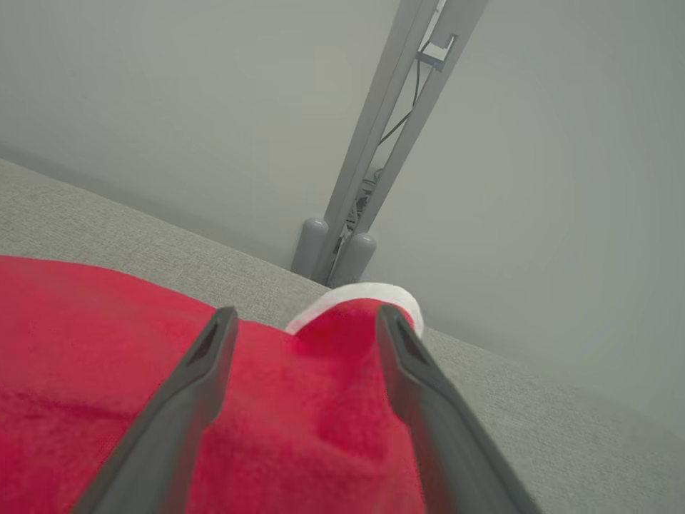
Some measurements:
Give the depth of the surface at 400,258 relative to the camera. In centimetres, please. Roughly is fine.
I'd estimate 55 cm.

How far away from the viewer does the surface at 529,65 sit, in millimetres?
It's roughly 368 mm from the lens.

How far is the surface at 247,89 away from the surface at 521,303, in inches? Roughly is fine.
Around 19 in.

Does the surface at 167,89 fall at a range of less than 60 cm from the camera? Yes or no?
yes

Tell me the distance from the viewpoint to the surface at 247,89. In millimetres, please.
The camera is 424 mm from the surface at 247,89.

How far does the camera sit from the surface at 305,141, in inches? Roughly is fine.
Around 18 in.

